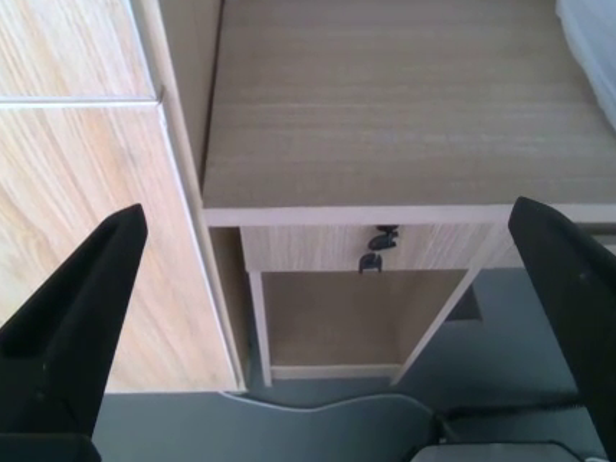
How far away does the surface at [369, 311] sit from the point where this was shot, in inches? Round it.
40
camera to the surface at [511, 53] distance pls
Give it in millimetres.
558
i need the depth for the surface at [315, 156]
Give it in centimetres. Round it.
45
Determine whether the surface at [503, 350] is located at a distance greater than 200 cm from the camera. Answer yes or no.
No.
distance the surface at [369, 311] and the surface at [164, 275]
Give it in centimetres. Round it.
57
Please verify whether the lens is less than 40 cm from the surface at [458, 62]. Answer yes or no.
No.
